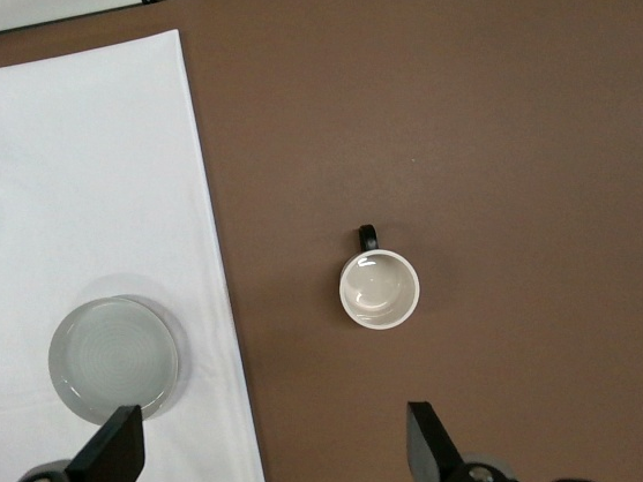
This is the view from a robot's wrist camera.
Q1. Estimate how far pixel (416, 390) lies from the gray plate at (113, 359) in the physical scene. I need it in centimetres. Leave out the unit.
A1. 42.8

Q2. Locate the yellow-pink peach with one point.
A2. Yellow-pink peach not visible

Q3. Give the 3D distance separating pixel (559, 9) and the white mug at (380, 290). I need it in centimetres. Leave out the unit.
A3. 43.9

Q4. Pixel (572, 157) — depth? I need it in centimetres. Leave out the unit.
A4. 60.7

